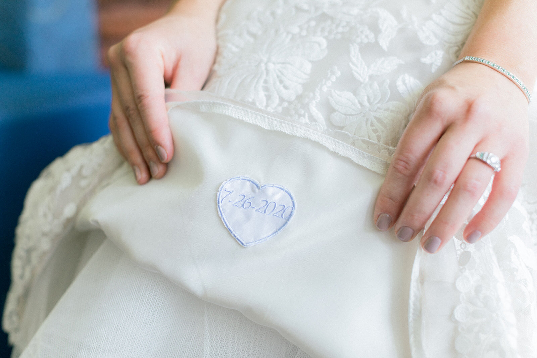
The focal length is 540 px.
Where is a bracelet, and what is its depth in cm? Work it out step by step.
Location: (500, 70)
Endpoints: (467, 56), (531, 95)
Size in the image = sqrt((531 - 467)^2 + (95 - 56)^2) = 75 px
Real size: about 6.1 cm
Depth = focal length * real size / size in the image = 540 * 6.1 / 75 = 43.9 cm
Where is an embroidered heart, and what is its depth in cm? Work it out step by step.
Location: (254, 209)
Endpoints: (216, 202), (291, 217)
Size in the image = sqrt((291 - 216)^2 + (217 - 202)^2) = 76 px
Real size: about 6.1 cm
Depth = focal length * real size / size in the image = 540 * 6.1 / 76 = 43.3 cm
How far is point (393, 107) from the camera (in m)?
0.464
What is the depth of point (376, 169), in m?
0.426
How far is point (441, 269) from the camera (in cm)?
40.3
